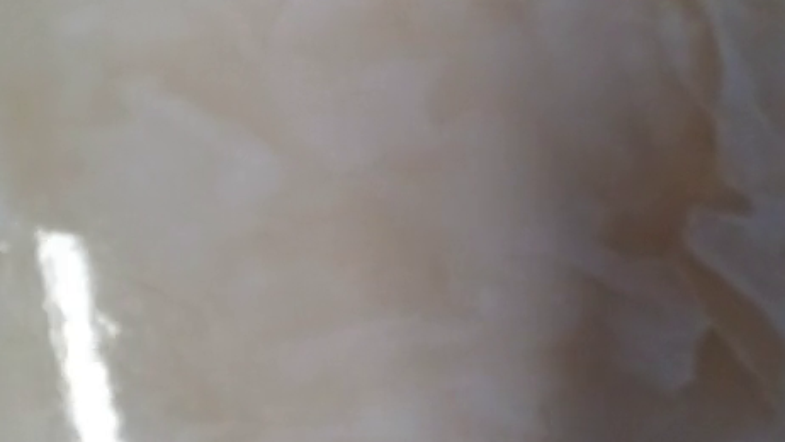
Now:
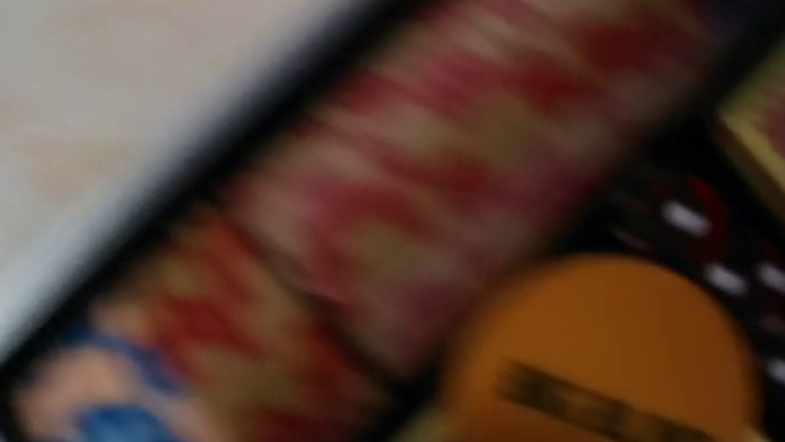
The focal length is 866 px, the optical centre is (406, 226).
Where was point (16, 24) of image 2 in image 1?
out of view
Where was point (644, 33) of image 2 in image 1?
out of view
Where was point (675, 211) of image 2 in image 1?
out of view
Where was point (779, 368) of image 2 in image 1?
out of view
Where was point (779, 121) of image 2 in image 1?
out of view
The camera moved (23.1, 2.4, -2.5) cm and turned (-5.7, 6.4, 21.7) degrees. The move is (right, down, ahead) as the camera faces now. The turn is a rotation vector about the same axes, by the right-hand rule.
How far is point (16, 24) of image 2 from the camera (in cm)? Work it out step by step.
In image 1: out of view, so can't triangulate
Depth ~ 15.0 cm
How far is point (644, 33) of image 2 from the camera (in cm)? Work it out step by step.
In image 1: out of view, so can't triangulate
Depth ~ 12.6 cm
